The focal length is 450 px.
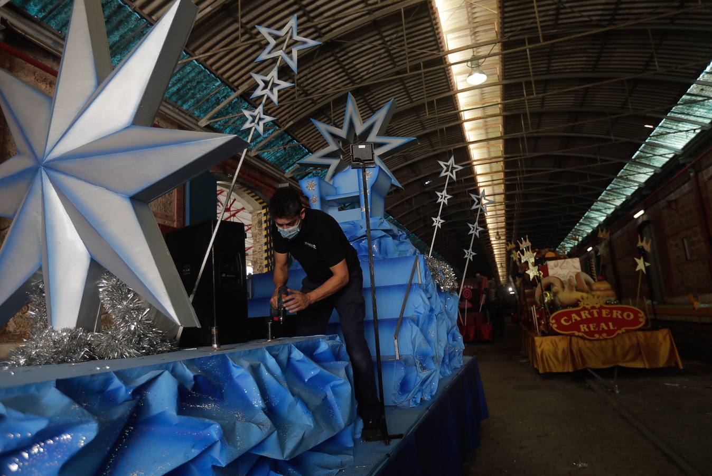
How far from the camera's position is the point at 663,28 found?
27.6 ft

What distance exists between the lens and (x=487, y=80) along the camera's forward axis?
11719mm

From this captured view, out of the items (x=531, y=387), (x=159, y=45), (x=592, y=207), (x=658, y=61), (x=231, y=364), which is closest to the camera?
(x=231, y=364)

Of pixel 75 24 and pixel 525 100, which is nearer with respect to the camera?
pixel 75 24

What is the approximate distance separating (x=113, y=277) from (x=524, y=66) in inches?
429

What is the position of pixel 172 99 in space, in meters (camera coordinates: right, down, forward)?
(-3.21, -2.42, 7.83)

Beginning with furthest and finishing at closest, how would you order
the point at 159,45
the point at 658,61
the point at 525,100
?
the point at 525,100, the point at 658,61, the point at 159,45

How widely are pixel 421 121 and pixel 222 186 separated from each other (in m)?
5.59

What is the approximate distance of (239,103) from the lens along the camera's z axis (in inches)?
348

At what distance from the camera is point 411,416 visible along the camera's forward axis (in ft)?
8.43

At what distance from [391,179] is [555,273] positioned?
18.9 ft

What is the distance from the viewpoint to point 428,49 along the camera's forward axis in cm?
955

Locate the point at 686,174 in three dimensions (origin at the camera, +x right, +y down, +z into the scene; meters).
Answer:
(8.40, -1.61, 11.36)

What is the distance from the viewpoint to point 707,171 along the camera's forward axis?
10.2 metres

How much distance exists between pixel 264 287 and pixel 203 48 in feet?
17.1

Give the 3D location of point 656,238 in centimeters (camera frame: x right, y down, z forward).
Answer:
(939, 1, 1397)

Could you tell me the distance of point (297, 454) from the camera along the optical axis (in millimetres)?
1375

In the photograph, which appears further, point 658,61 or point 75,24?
point 658,61

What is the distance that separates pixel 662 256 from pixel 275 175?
38.4 feet

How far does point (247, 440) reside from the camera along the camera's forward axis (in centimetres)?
119

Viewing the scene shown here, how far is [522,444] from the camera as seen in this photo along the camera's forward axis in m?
4.20

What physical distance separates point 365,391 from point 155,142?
1556 mm

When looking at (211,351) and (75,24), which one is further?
(75,24)
